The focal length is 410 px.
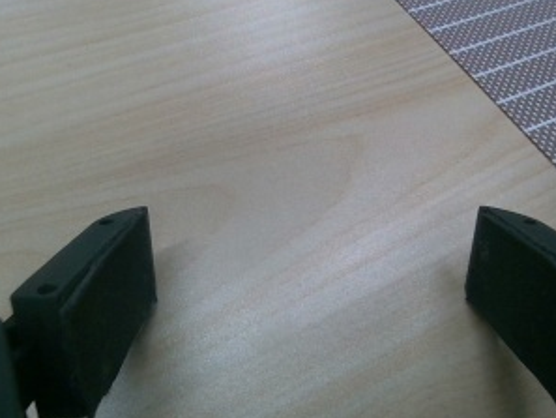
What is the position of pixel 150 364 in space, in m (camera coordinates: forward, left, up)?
(0.094, 0.029, -0.036)

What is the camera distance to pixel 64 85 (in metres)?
0.134

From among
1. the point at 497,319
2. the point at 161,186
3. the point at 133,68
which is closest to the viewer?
the point at 497,319

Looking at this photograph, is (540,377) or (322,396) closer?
(540,377)

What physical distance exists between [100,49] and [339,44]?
0.086 meters

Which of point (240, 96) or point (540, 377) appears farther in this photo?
point (240, 96)

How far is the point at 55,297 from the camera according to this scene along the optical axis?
59 mm

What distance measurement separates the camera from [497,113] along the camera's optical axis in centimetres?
13.1

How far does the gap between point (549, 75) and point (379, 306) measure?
10.5 cm

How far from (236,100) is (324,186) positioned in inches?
1.67

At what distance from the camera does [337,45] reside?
145 millimetres

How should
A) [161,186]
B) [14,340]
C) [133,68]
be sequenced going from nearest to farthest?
1. [14,340]
2. [161,186]
3. [133,68]

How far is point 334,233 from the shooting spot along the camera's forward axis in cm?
11.0

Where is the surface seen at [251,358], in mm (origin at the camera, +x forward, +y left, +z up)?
(95, 6, -35)

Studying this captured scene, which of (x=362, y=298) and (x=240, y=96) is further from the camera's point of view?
(x=240, y=96)

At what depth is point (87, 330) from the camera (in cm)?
6.5

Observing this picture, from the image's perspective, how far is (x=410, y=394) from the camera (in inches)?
3.60

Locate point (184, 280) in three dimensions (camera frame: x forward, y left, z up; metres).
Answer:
(0.103, 0.024, -0.018)

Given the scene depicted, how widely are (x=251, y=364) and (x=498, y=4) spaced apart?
16.1 cm

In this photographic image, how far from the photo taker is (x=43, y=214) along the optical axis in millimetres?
111

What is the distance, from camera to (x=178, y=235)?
4.29 inches

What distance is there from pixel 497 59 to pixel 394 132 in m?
0.053

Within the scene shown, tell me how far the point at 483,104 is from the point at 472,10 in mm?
49
